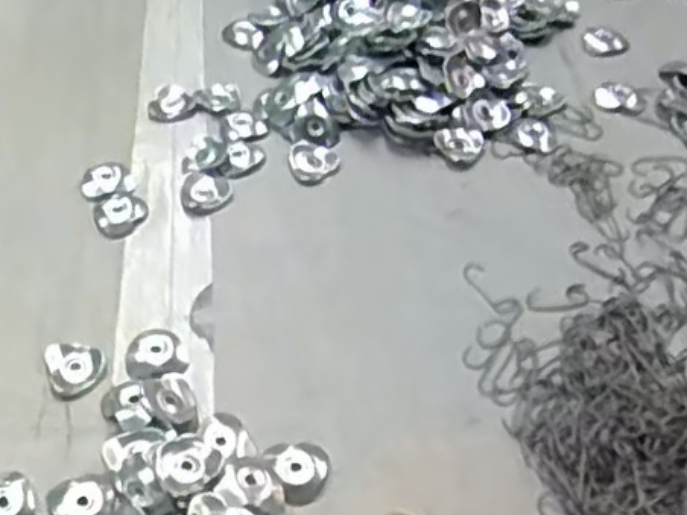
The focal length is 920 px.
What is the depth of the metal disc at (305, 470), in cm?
50.5
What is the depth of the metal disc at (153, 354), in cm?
55.8
